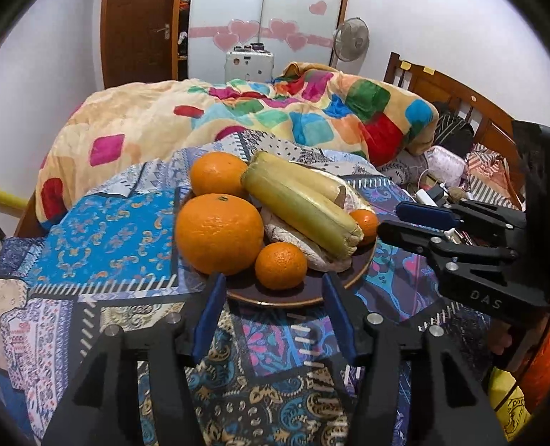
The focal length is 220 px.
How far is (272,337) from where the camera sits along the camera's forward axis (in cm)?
14.4

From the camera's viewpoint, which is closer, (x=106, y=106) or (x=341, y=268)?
(x=341, y=268)

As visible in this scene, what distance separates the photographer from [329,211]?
157mm

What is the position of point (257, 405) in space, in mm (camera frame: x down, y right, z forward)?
(120, -12, 107)

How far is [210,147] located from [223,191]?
23.1 centimetres

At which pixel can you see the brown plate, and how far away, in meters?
[359,261], 0.176 meters

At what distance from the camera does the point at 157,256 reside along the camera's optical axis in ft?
0.593

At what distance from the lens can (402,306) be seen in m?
0.165

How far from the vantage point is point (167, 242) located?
194 mm

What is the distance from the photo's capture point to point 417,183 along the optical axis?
0.670 meters

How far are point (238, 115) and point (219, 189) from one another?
41.5cm

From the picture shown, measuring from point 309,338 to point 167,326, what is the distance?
11.1 cm

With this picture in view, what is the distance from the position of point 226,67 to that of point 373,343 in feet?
5.745

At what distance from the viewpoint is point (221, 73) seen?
1.538m

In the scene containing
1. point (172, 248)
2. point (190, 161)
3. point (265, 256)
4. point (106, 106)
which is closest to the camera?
point (265, 256)

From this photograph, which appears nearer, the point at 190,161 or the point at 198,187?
the point at 198,187

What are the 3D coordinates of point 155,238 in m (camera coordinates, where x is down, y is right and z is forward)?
(0.016, -0.118, 0.194)

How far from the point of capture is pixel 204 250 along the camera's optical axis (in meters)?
0.133
